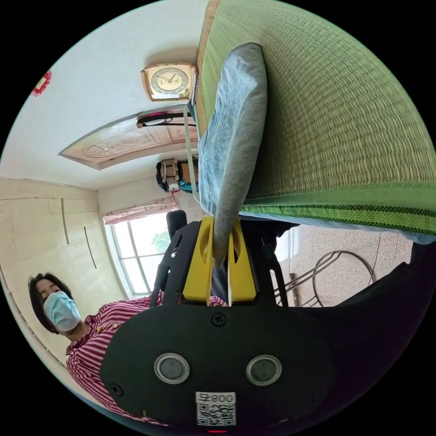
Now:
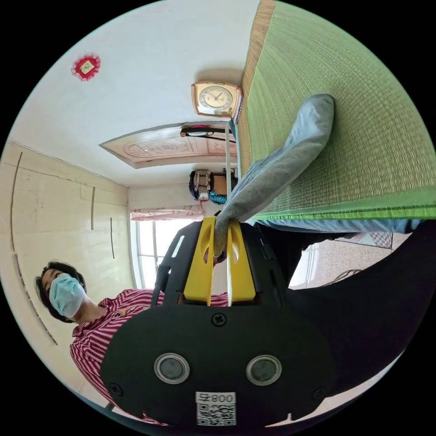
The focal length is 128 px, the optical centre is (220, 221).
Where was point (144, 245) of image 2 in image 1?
[123, 247]
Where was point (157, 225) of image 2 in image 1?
[132, 224]
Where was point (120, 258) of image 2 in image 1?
[102, 266]
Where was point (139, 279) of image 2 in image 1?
[126, 283]
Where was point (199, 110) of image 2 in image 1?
[152, 96]
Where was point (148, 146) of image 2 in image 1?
[107, 144]
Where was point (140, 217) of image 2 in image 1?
[113, 220]
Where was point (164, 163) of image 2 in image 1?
[127, 159]
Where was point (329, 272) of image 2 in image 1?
[311, 254]
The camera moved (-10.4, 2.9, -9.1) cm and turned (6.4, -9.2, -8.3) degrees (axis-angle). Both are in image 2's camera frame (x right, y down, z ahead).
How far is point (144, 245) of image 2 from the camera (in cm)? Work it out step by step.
In image 1: (123, 247)
Lens distortion: too large to triangulate
Depth by eye: about 404.5 cm
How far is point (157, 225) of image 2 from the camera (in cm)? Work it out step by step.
In image 1: (132, 224)
Lens distortion: too large to triangulate
Depth by eye: about 396.0 cm
